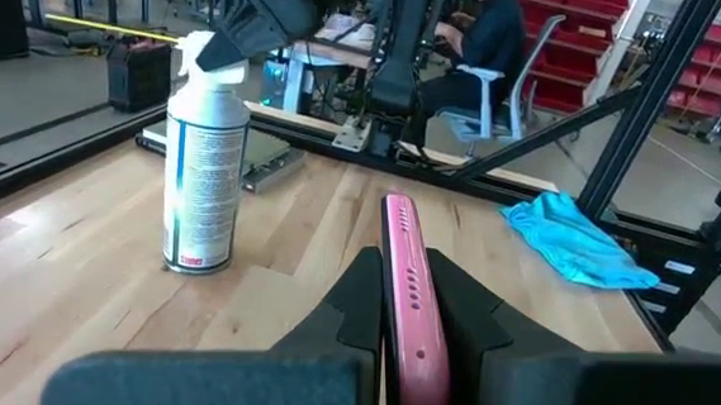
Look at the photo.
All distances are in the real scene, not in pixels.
> Point (237, 74) and point (160, 244): distance?
about 217 millimetres
> I want to know how far the pink phone at (402, 296) is from the camera.
about 79 millimetres
> Find the depth of point (237, 74).
about 320 millimetres
> Report the depth value at point (308, 257).
about 466 millimetres
> Say which is more distant from the camera: point (417, 12) or point (160, 244).
point (417, 12)
> I'd like the distance from the camera to point (450, 390).
about 69 millimetres
> Distance of point (65, 342) from the lens?
about 312 millimetres
